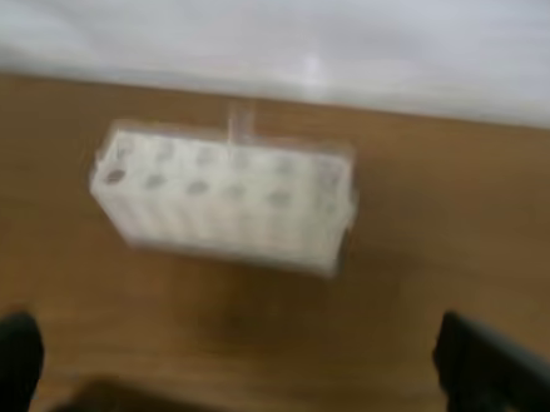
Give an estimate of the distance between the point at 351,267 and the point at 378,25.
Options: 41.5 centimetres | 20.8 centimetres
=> 20.8 centimetres
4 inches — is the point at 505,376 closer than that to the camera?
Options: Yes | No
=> Yes
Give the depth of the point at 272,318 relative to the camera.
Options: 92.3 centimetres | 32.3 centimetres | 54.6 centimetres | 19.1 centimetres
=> 32.3 centimetres
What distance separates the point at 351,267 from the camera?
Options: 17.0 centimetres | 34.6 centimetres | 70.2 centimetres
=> 34.6 centimetres
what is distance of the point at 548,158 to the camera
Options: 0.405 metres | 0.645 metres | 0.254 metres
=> 0.405 metres
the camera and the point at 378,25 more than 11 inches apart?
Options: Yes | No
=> Yes
